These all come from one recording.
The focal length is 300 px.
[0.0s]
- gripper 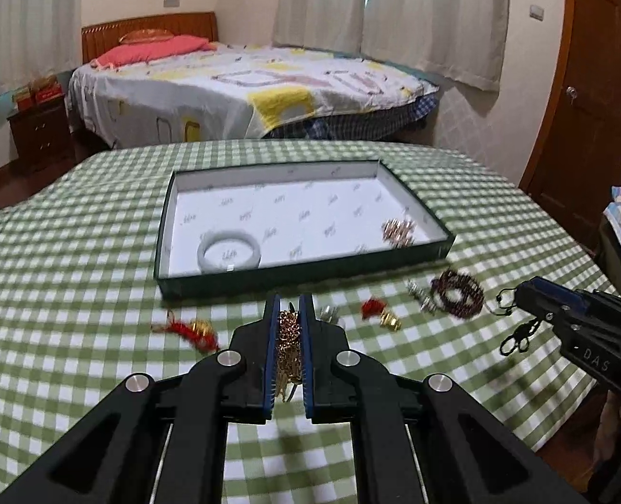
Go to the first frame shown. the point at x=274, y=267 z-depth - 26.6 centimeters
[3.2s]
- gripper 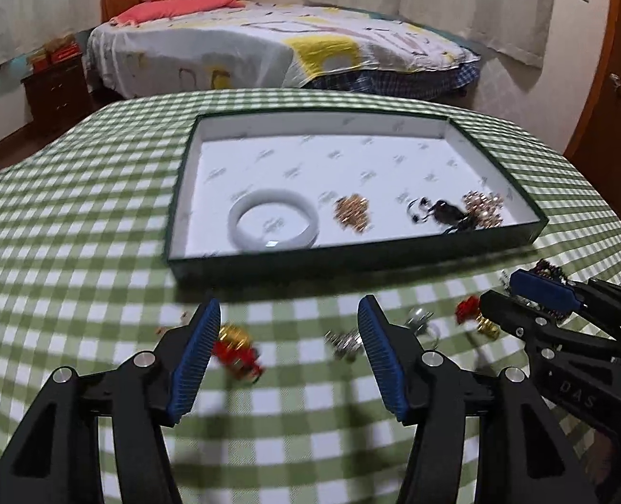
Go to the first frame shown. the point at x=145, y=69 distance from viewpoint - 111.9 centimeters
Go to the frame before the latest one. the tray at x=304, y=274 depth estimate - 28.6 centimeters
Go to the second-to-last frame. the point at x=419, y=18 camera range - 123.6 centimeters
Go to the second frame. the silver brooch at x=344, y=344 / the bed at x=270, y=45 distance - 56.9 centimeters
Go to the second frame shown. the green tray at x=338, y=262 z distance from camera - 18.9 centimeters
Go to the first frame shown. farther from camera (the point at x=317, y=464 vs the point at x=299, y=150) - the point at x=299, y=150
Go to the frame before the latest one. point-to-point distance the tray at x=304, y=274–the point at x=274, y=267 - 3.5 centimeters
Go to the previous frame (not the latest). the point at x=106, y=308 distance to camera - 24.0 centimeters
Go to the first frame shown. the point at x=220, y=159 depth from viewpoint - 52.9 centimeters
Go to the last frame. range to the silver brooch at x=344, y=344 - 17.1 centimeters
